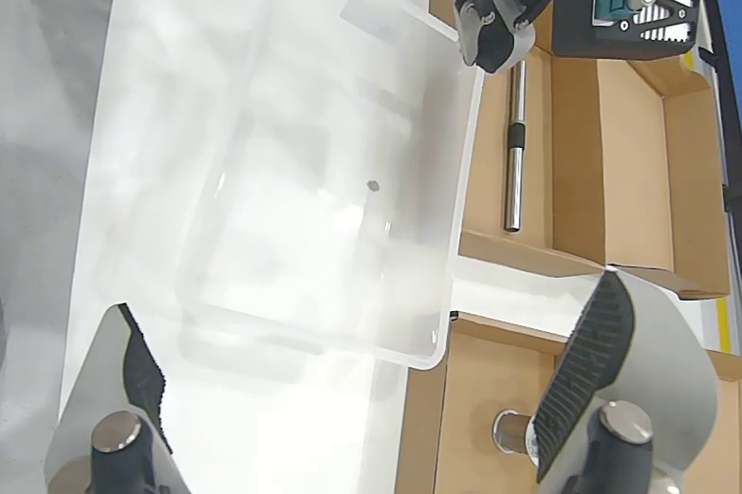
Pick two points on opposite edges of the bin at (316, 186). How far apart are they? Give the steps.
Real size ≈ 20.0 cm
Edge pixels: (225, 148), (466, 182)
Size in pixels = √((466 - 225)² + (182 - 148)²) = 243 px
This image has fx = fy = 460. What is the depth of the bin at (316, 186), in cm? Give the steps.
Depth = focal length × real size / size in pixels = 460 × 20.0 / 243 = 37.9 cm
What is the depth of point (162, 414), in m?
0.31
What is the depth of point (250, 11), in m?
0.39
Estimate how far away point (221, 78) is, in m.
0.37
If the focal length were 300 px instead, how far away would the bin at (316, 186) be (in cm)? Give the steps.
Depth = focal length × real size / size in pixels = 300 × 20.0 / 243 = 24.7 cm
